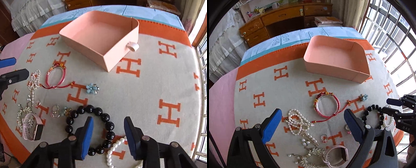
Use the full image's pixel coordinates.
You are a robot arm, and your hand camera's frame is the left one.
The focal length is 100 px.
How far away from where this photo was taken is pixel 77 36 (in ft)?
0.86

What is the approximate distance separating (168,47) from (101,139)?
24.6 centimetres

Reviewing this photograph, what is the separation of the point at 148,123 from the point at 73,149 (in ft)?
0.41

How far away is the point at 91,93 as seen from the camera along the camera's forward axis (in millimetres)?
184

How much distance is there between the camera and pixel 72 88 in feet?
0.65

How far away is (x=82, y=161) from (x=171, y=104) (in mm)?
191

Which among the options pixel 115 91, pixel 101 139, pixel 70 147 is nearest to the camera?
pixel 70 147

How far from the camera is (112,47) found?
0.15 m

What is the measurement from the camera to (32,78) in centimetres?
24.4

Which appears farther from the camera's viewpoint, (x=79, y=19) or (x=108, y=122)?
(x=79, y=19)

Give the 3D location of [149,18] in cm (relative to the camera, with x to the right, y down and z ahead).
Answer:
(14.3, -21.8, 25.0)

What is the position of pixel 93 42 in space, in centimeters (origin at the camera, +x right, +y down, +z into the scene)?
(-2.5, -10.3, 23.4)

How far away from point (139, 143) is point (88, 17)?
0.32 m

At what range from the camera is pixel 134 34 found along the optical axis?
0.583ft

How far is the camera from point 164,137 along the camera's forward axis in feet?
0.41

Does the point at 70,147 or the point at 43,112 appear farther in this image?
the point at 43,112

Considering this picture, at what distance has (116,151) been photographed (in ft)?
0.44
